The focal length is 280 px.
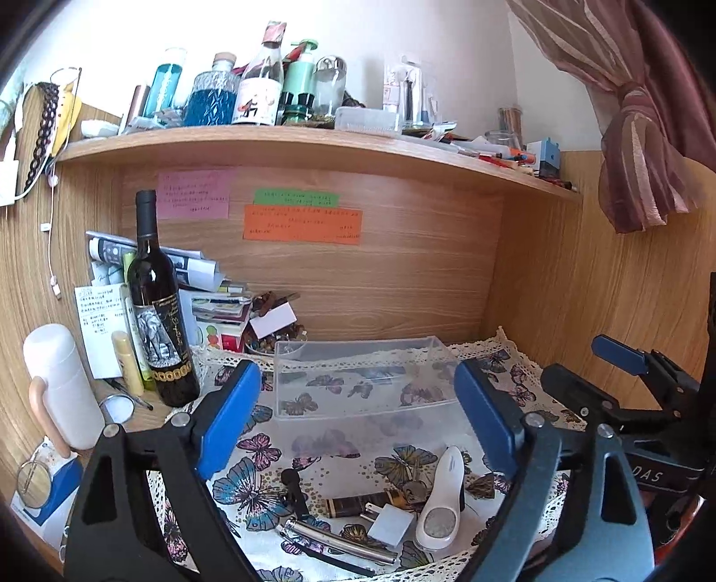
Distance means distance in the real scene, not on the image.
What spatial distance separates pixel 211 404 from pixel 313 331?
1.484ft

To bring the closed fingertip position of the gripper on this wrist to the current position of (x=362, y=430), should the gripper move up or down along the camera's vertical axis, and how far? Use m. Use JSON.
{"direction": "down", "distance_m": 0.117}

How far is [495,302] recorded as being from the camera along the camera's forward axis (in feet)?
1.849

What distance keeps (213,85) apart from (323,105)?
153 millimetres

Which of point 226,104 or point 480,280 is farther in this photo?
point 480,280

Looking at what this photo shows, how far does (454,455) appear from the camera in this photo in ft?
0.876

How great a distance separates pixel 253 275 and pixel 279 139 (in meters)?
0.296

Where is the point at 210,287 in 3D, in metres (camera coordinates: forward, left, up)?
(0.356, 0.213, 0.003)

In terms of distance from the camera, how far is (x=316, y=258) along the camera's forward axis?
488 millimetres

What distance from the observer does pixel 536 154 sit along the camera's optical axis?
1.211 ft

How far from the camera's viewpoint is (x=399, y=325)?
1.870ft

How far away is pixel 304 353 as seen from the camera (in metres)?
0.419

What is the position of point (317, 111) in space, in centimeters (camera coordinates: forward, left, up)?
(31.2, 5.5, 23.9)

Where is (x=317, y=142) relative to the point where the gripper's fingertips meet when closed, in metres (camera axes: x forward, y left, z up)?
(0.102, 0.039, 0.174)

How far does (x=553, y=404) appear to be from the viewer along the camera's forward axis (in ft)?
1.182

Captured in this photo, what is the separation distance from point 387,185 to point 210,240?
0.333 m

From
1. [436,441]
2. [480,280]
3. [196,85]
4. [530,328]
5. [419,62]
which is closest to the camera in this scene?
[196,85]

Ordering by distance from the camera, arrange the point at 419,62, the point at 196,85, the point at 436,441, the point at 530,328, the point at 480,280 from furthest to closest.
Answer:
1. the point at 480,280
2. the point at 530,328
3. the point at 419,62
4. the point at 436,441
5. the point at 196,85

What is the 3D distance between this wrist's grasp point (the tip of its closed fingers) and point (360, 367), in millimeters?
350

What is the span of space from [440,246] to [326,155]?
321 mm

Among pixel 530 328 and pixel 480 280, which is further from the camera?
pixel 480 280

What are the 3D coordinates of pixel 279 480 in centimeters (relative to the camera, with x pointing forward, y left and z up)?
(23.3, 8.4, -20.3)

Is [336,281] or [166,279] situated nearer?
[166,279]

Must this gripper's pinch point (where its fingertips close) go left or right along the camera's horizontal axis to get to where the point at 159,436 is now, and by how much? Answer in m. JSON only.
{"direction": "left", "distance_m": 0.059}

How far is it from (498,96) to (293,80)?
1.553 feet

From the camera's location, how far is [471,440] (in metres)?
0.311

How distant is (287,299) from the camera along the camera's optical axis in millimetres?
442
